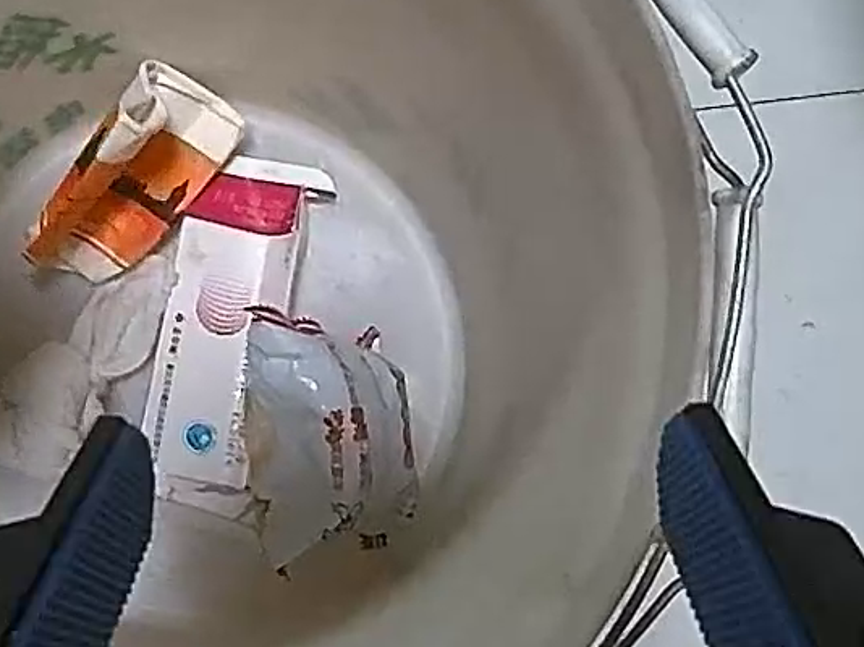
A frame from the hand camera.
[request] Suppose this photo were printed on window glass so it reads correctly from indoors. Seen from outdoors, is the white plastic wrapper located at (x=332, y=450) to the left or right of the orange packet located at (x=170, y=136)?
a) left
b) right
[reply] a)
[request] In the camera's view, which way would the white plastic wrapper need to slide to line up with the orange packet located at (x=170, y=136): left or right?
a) left
b) right
[reply] a)
